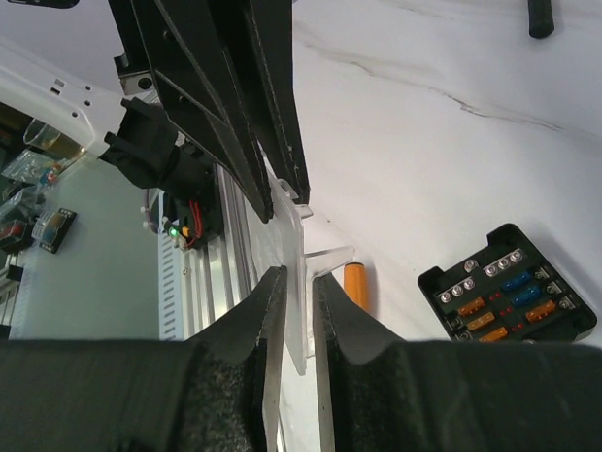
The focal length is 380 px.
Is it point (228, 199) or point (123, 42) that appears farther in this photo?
point (228, 199)

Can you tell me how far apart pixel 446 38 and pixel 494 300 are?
0.312 metres

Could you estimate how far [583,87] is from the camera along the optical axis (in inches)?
12.78

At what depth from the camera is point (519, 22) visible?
38.6 centimetres

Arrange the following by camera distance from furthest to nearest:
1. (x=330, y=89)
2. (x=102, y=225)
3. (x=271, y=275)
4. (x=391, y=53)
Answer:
(x=102, y=225)
(x=330, y=89)
(x=391, y=53)
(x=271, y=275)

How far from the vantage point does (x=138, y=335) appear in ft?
1.663

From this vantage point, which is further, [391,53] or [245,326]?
[391,53]

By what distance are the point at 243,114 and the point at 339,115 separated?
360 mm

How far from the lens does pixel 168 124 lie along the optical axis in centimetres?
46.4

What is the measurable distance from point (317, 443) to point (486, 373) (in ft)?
1.119

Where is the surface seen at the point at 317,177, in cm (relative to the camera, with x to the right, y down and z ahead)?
(2.0, -5.7, 45.1)

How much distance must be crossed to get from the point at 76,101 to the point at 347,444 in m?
0.445

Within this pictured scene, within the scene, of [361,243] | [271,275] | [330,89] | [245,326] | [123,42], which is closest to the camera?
[245,326]

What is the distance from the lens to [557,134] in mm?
321

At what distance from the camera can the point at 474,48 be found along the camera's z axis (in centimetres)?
40.4

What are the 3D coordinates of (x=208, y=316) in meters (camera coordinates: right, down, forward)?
(-0.110, 0.107, 0.453)

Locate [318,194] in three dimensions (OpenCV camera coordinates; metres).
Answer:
(0.021, -0.036, 0.438)

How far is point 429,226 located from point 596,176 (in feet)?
0.435

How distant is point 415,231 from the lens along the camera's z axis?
0.356 metres

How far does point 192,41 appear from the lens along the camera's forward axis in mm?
126

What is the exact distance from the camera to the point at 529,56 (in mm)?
364

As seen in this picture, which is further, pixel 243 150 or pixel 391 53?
pixel 391 53

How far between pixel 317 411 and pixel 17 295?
71.8cm
